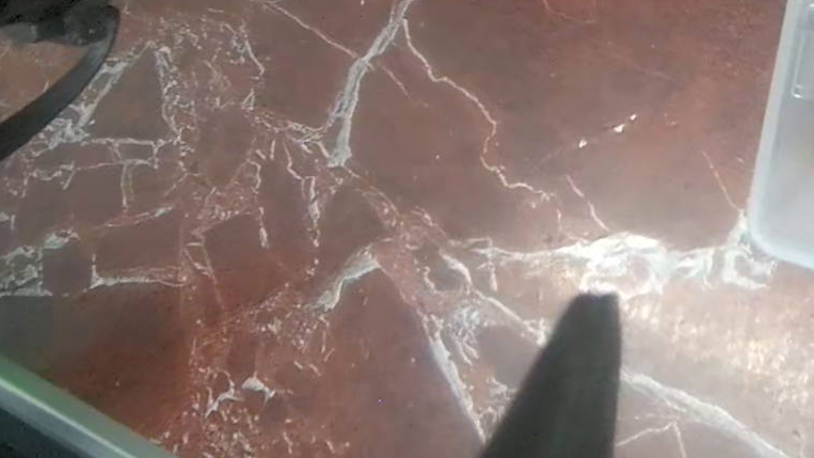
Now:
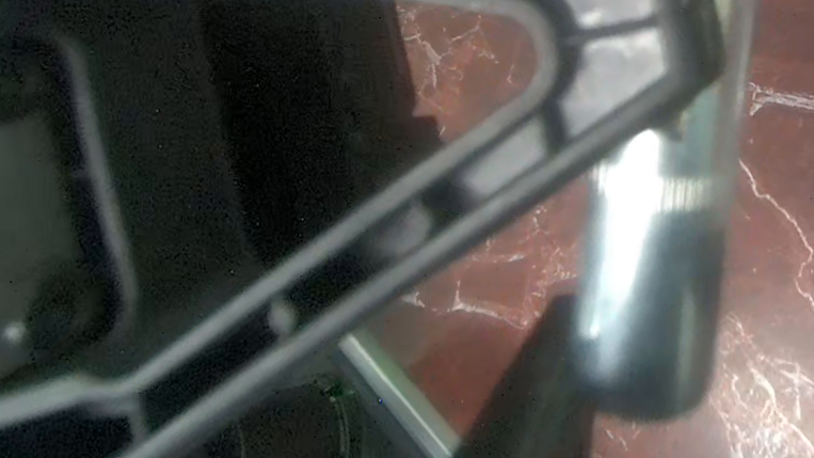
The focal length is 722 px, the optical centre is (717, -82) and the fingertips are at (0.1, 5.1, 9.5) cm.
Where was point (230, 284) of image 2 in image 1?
out of view
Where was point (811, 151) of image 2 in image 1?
[486, 22]
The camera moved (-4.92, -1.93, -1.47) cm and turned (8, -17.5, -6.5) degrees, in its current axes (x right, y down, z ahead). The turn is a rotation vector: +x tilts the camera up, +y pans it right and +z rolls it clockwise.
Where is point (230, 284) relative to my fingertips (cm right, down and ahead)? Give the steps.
In image 1: out of view, so can't triangulate
Depth by eye: about 8.1 cm
Right of the camera: about -5.4 cm
Down from the camera: about 3.8 cm
Offset = (right, down, depth) - fingertips = (-5.4, 3.8, 8.1) - (0.1, 5.1, 9.5) = (-5.5, -1.3, -1.4) cm
Between the fingers? no
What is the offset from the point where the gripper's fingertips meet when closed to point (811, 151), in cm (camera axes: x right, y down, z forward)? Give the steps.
In image 1: (486, 22)
Lens distortion: small
Corrected for the turn = (486, 22) rotated by (-8, 17.5, 6.5) degrees = (695, 106)
Shift in x = 695 - 811 = -116 px
Pixels from centre = 695 - 717 = -22 px
Depth = (focal length * move right - pixels from centre * move ahead) / shift = (722 * (-4.92) - (-22) * (-1.47)) / (-116) = (-3552.24 - 32.34) / (-116) = -3584.58 / (-116) = 30.9 cm
Right of the camera: about 4.0 cm
Down from the camera: about 9.3 cm
Offset = (right, down, depth) - fingertips = (4.0, 9.3, 30.9) - (0.1, 5.1, 9.5) = (3.9, 4.2, 21.4) cm
Between the fingers? no
